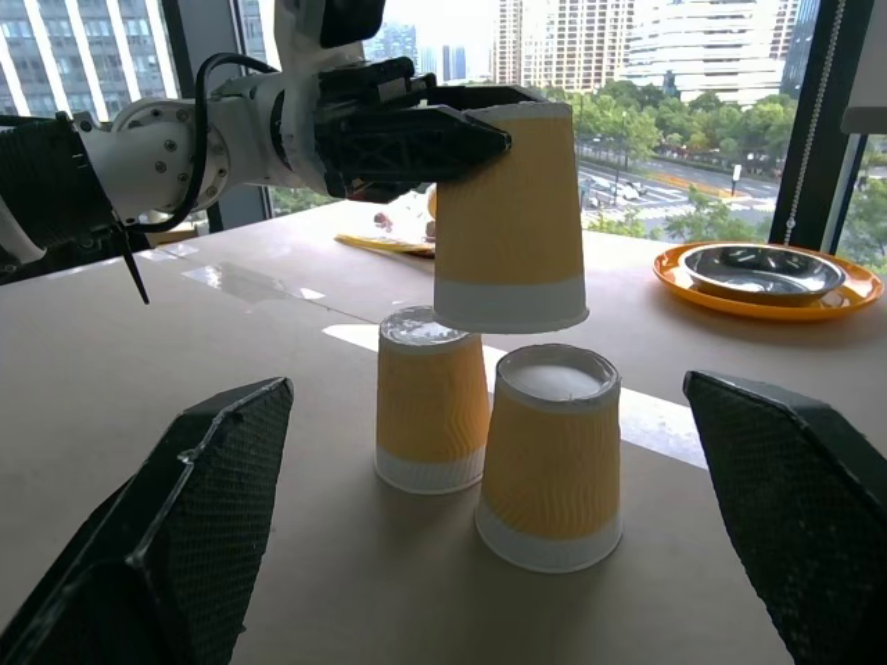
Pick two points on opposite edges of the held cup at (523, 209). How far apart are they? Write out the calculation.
True size ≈ 6.0 cm
Opposite edges: (437, 209), (580, 209)
Size in the image = 580 - 437 = 143 px
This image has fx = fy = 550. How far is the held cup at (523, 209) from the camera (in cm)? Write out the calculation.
Distance = focal length × true size / size in the image = 550 × 6.0 / 143 = 23.1 cm
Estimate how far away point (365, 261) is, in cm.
66.7
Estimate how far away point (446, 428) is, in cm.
29.0
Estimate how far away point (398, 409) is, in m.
0.288
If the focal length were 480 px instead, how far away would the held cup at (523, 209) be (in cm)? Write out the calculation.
Distance = focal length × true size / size in the image = 480 × 6.0 / 143 = 20.1 cm
